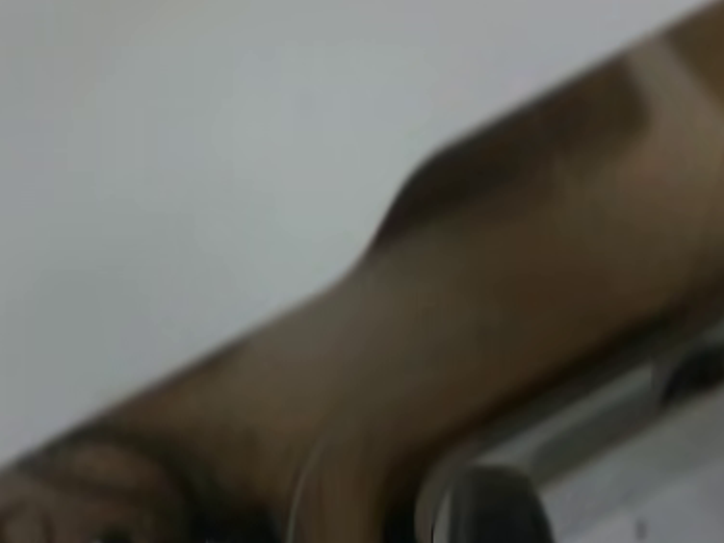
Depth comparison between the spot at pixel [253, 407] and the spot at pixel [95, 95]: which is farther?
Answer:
The spot at pixel [253, 407].
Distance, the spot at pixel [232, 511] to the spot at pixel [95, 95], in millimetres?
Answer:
Approximately 883mm.
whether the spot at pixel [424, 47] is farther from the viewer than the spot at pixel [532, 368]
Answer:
Nope.
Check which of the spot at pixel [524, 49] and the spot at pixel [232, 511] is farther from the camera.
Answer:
The spot at pixel [232, 511].
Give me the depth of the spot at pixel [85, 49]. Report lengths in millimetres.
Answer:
Approximately 415mm.
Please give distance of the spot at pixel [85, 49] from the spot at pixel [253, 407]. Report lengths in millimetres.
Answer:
Approximately 862mm.
